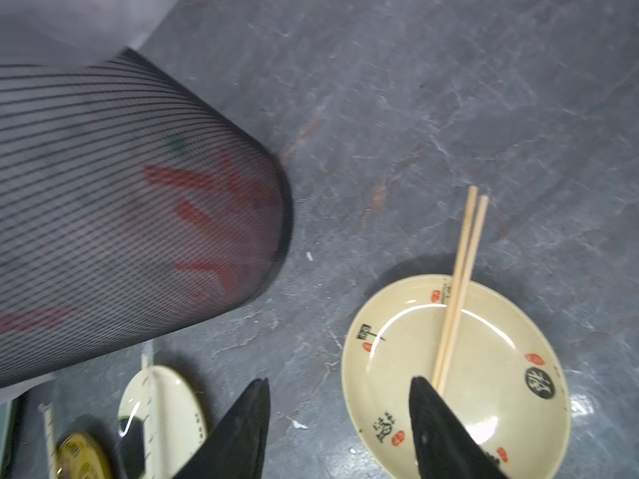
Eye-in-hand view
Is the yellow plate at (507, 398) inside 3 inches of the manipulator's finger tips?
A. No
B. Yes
A. No
